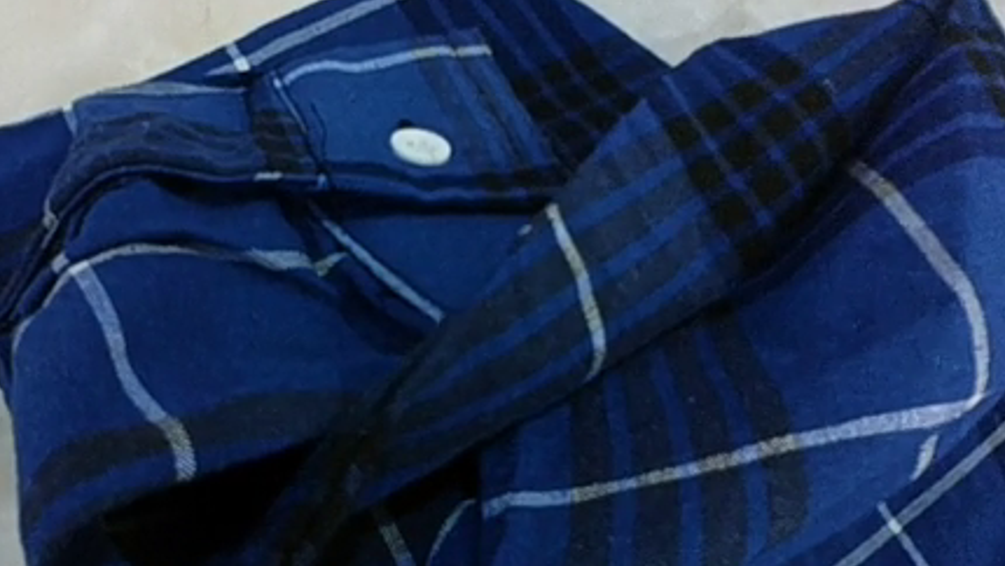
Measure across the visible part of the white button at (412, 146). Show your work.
True span ≈ 1.3 cm
Opposite edges: (391, 146), (449, 146)
Span in the image = 449 − 391 = 58 px
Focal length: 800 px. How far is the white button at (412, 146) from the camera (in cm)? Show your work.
Distance from the camera = focal length × true span / span in the image = 800 × 1.3 / 58 = 17.9 cm
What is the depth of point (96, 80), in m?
0.181
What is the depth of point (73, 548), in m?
0.101
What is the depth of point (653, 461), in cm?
12.4
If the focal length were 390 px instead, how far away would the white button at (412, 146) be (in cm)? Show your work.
Distance from the camera = focal length × true span / span in the image = 390 × 1.3 / 58 = 8.7 cm
